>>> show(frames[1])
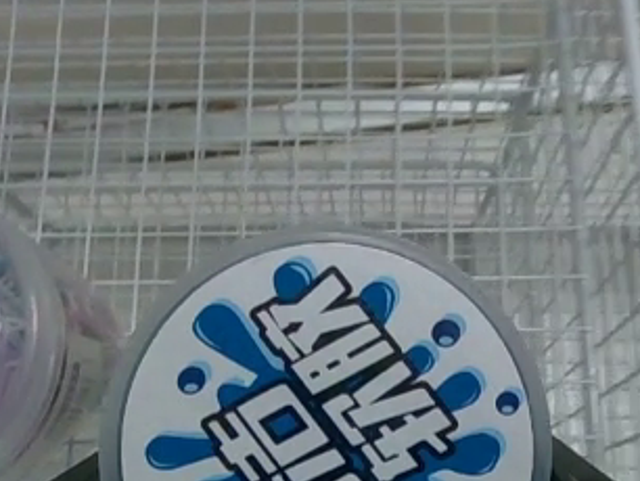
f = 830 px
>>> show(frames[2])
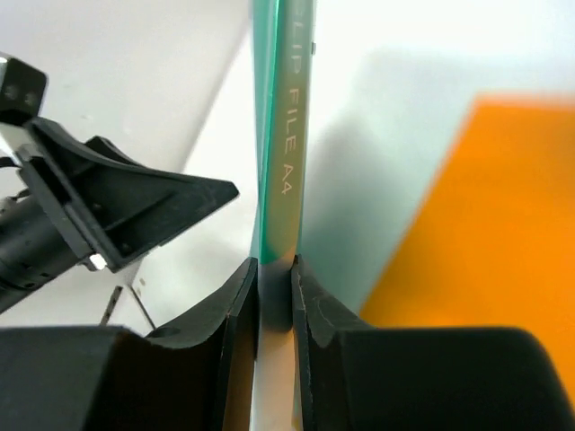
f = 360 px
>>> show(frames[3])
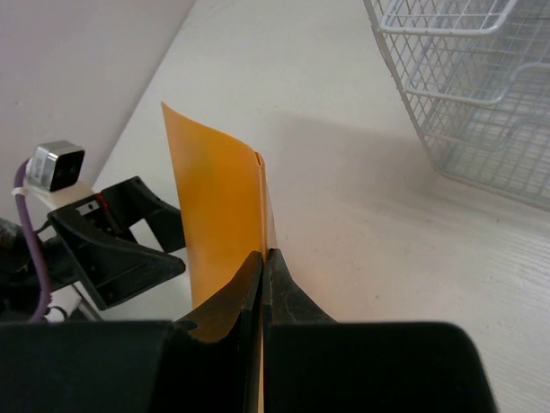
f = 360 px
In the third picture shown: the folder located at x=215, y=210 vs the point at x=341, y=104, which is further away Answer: Of the folder located at x=215, y=210 and the point at x=341, y=104, the more distant from the viewpoint is the point at x=341, y=104.
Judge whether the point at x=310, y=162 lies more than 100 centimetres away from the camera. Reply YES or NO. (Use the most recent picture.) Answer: NO
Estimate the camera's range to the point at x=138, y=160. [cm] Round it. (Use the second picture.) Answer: The depth of the point at x=138, y=160 is 65 centimetres.
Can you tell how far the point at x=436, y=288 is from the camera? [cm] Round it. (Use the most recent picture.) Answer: The depth of the point at x=436, y=288 is 32 centimetres.
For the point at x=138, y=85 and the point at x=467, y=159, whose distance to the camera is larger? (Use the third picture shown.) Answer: Out of the point at x=138, y=85 and the point at x=467, y=159, the one further from the camera is the point at x=138, y=85.
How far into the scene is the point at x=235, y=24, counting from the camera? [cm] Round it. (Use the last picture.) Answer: The camera is separated from the point at x=235, y=24 by 67 centimetres.
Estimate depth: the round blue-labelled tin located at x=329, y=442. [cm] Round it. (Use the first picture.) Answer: The round blue-labelled tin located at x=329, y=442 lies at roughly 11 centimetres from the camera.
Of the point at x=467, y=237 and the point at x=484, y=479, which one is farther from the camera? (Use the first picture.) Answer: Measured from the camera, the farther of the point at x=484, y=479 and the point at x=467, y=237 is the point at x=467, y=237.
